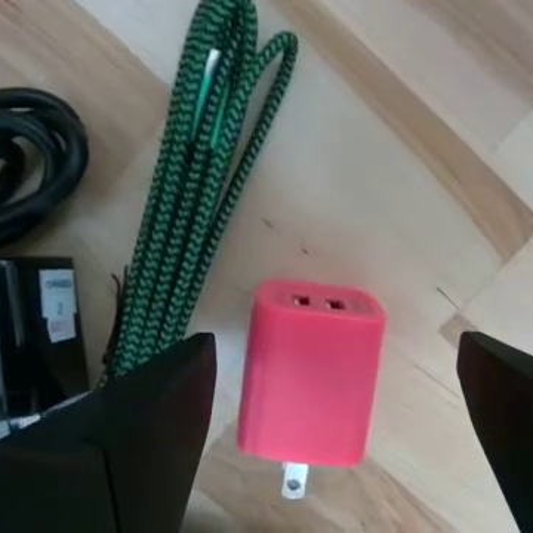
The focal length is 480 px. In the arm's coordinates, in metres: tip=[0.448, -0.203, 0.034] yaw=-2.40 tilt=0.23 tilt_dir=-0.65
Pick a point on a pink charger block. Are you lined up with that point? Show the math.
Pink charger block: pixel (307, 369)
Spot straight below the gripper: (341, 351)
Error right in the image: about -0.008 m
Error up in the image: about -0.005 m
Image right, in the arm's axes = (cos(yaw), sin(yaw)) = (cos(-2.40), sin(-2.40)) = (-0.737, -0.675)
Image up, in the arm's axes = (-sin(yaw), cos(yaw)) = (0.675, -0.737)
Move = error right * image right + error up * image up = -0.008 * (-0.737, -0.675) + (-0.005) * (0.675, -0.737) = (0.003, 0.009) m
Goal = tip + move = (0.448, -0.203) + (0.003, 0.009) = (0.451, -0.194) m
Distance to move = sqrt(0.003^2 + 0.009^2) = 0.009 m
Lined up (within 0.02 m)? 0.009 < 0.02, so yes
